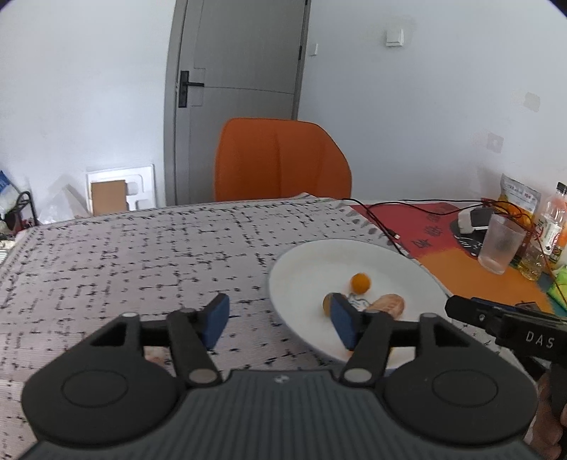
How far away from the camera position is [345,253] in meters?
0.341

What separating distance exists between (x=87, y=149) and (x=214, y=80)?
90.2cm

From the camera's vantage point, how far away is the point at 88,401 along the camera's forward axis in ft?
0.130

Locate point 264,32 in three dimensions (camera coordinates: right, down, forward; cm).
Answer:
(-11.2, -130.6, 131.1)

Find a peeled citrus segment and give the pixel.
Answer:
(388,305)

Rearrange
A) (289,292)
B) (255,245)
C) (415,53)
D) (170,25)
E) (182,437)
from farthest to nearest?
1. (170,25)
2. (415,53)
3. (255,245)
4. (289,292)
5. (182,437)

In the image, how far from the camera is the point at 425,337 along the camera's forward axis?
7.5 centimetres

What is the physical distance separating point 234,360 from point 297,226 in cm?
27.6

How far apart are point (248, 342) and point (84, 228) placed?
1.197ft

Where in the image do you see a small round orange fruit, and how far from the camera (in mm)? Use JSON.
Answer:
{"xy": [360, 283], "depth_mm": 295}

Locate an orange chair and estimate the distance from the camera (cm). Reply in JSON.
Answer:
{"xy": [280, 159], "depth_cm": 81.8}

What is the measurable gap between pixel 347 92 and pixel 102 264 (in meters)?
1.332

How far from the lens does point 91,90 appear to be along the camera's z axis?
107.1 cm

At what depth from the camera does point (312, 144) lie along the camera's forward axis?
2.762 feet

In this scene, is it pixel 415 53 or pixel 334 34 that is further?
pixel 334 34

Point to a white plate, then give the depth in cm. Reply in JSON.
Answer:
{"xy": [308, 269], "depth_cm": 31.2}

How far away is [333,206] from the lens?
0.554 m

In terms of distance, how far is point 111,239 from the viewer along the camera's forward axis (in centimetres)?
35.0

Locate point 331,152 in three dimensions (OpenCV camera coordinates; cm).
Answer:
(16.6, -28.3, 84.7)

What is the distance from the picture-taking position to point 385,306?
0.854 ft

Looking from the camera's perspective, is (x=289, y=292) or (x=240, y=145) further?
(x=240, y=145)
